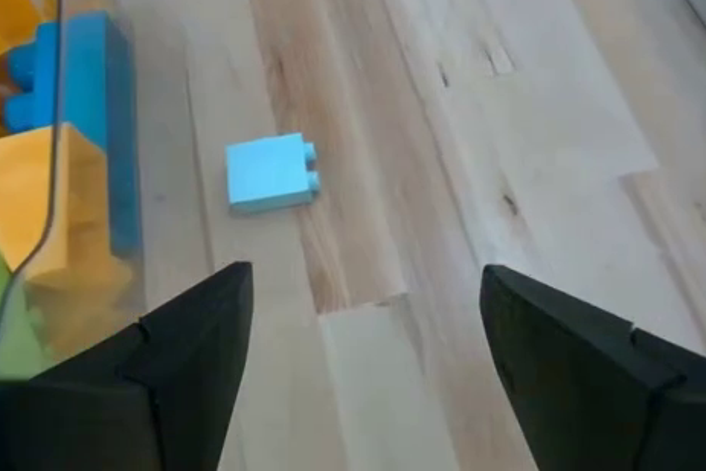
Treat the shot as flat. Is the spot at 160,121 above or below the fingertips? In the shot, the spot at 160,121 is above the fingertips.
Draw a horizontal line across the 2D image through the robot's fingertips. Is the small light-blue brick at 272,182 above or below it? In the 2D image, the small light-blue brick at 272,182 is above the robot's fingertips.
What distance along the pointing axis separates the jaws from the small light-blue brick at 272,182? 5 inches forward.
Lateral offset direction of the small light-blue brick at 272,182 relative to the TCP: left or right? Left, judging by the image.
